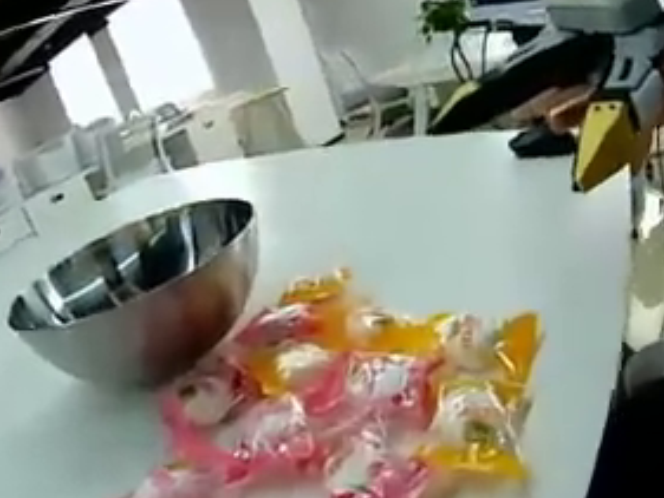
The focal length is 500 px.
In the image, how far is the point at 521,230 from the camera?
423mm

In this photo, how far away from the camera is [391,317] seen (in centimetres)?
31.3

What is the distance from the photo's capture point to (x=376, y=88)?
92.99 inches

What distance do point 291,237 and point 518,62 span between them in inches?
12.39

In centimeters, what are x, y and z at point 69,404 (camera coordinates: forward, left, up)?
(33.6, 20.3, -12.0)

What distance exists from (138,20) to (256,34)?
224.7cm

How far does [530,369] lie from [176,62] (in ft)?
18.878

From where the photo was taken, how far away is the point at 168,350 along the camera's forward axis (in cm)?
28.8

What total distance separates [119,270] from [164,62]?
5669 millimetres

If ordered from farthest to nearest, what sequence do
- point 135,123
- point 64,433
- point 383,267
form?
point 135,123 > point 383,267 > point 64,433

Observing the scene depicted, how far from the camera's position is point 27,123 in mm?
5835

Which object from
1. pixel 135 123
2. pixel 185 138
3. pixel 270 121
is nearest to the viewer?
pixel 135 123

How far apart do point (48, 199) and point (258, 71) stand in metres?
2.433

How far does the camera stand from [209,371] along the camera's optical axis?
302 mm

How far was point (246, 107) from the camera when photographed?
12.103ft

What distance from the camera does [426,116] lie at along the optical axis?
2310 mm

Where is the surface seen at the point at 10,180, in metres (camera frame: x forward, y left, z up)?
(2.111, 1.577, 0.400)

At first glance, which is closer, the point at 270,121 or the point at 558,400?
the point at 558,400

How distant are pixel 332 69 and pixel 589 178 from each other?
4772 mm

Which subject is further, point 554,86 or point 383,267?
point 383,267

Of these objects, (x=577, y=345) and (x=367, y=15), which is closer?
(x=577, y=345)

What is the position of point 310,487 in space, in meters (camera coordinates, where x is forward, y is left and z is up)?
(0.215, 0.007, -0.111)

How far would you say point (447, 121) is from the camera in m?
0.345
